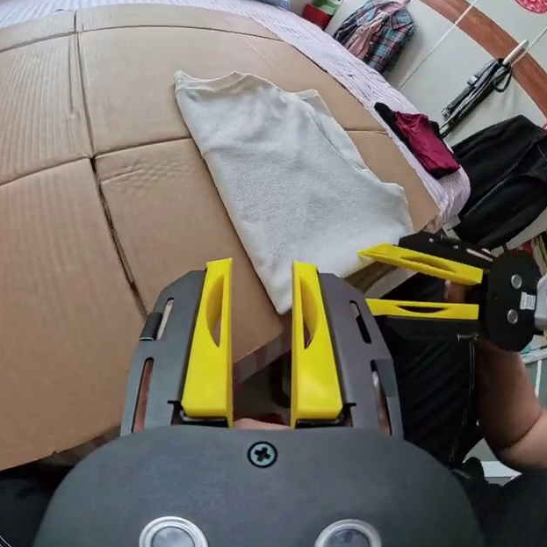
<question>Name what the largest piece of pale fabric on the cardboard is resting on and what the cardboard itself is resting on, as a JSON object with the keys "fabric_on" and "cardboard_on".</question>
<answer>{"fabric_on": "cardboard", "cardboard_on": "bed"}</answer>
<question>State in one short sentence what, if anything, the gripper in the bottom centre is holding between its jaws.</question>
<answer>The gripper isn't holding anything; its yellow jaws are open and empty.</answer>
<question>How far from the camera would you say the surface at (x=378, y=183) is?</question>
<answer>44.5 cm</answer>
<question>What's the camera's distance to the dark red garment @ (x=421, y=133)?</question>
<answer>91.2 cm</answer>
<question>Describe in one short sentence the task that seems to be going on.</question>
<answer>Someone seems to be folding a white garment with two hand-held grippers.</answer>
